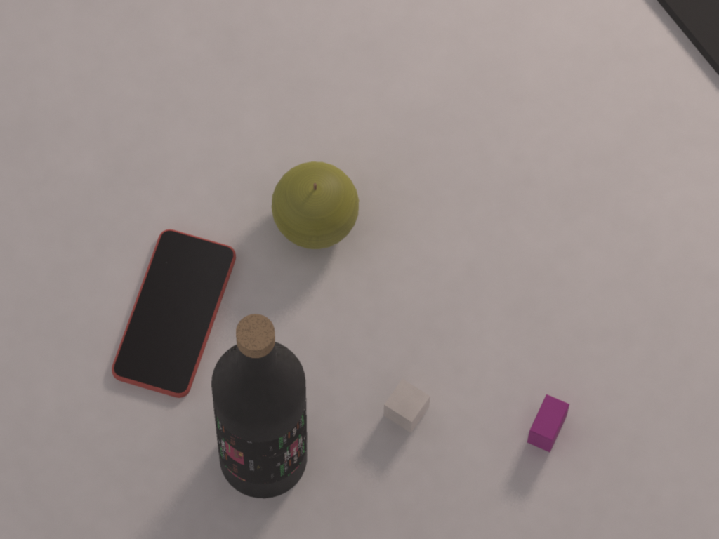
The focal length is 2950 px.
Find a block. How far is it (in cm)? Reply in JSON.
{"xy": [548, 423], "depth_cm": 251.9}
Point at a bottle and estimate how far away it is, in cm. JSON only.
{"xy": [260, 412], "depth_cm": 234.0}
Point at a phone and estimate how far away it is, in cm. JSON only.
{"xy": [173, 313], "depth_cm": 257.9}
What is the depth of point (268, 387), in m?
2.322
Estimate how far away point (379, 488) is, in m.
2.529
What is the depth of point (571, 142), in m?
2.654
